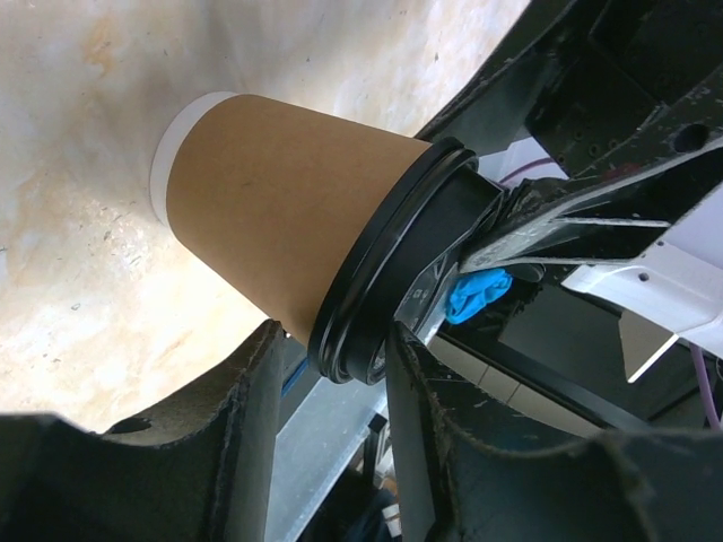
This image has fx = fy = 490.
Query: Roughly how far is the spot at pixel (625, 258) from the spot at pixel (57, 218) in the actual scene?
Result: I get 20.9 cm.
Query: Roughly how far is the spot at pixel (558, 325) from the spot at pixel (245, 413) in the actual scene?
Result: I get 503.8 cm.
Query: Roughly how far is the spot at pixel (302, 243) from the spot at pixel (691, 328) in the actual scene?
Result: I get 39.6 cm.
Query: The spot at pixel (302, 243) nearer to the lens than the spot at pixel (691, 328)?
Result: Yes
